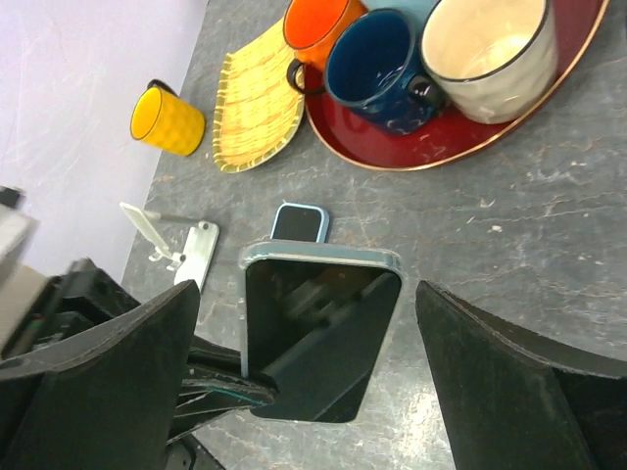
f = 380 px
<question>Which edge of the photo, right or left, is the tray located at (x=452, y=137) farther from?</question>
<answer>left</answer>
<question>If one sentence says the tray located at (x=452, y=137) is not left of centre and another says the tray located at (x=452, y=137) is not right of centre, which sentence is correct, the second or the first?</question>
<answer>the first</answer>
